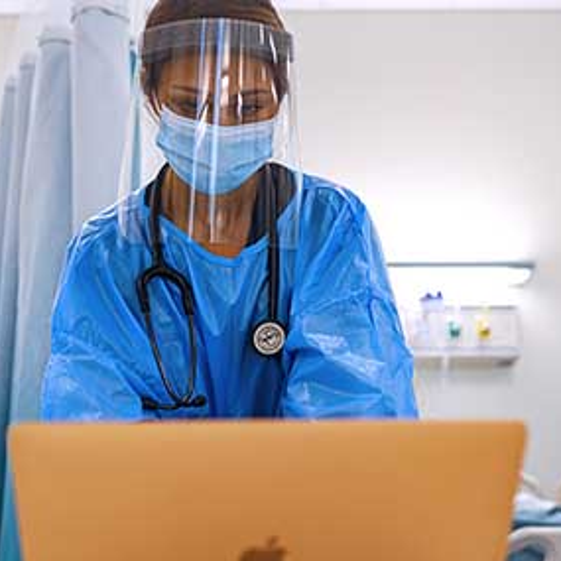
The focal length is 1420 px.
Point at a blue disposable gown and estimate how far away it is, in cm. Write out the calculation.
Position in the image: (227, 315)
Edge pixels: (54, 327), (396, 315)
Apparent size = √((396 - 54)² + (327 - 315)²) = 342 px
Real size ≈ 38.4 cm
Distance from the camera = focal length · real size / apparent size = 1420 · 38.4 / 342 = 159.4 cm
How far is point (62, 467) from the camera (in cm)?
100.0
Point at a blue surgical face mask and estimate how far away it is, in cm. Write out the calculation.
Position in the image: (215, 152)
Edge pixels: (158, 144), (270, 156)
Apparent size = √((270 - 158)² + (156 - 144)²) = 113 px
Real size ≈ 12.8 cm
Distance from the camera = focal length · real size / apparent size = 1420 · 12.8 / 113 = 160.8 cm
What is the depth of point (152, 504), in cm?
100.0
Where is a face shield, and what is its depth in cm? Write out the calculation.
Position in the image: (217, 130)
Edge pixels: (201, 20), (235, 247)
Apparent size = √((235 - 201)² + (247 - 20)²) = 230 px
Real size ≈ 25.9 cm
Distance from the camera = focal length · real size / apparent size = 1420 · 25.9 / 230 = 159.9 cm
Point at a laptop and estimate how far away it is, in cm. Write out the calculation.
Position in the image: (262, 548)
Edge pixels: (22, 548), (502, 544)
Apparent size = √((502 - 22)² + (548 - 544)²) = 480 px
Real size ≈ 34.1 cm
Distance from the camera = focal length · real size / apparent size = 1420 · 34.1 / 480 = 100.9 cm
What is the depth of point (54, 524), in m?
1.009
